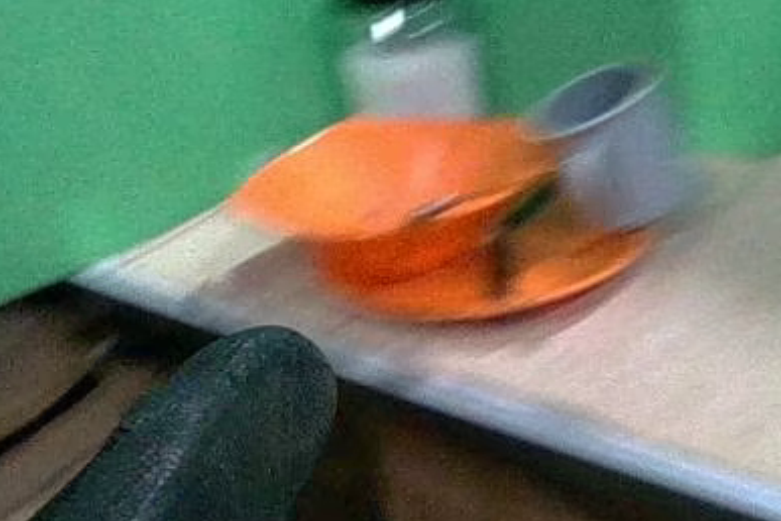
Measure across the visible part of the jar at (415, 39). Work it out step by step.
True size ≈ 9.7 cm
Edges: (348, 39), (475, 39)
Size in the image = 475 - 348 = 127 px
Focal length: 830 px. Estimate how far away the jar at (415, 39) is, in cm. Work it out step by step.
Depth = focal length · true size / size in the image = 830 · 9.7 / 127 = 63.4 cm
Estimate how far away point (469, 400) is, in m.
0.38
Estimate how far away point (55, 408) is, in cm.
72.1
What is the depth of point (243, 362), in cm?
8.2
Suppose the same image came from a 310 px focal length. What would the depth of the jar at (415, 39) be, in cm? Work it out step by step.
Depth = focal length · true size / size in the image = 310 · 9.7 / 127 = 23.7 cm
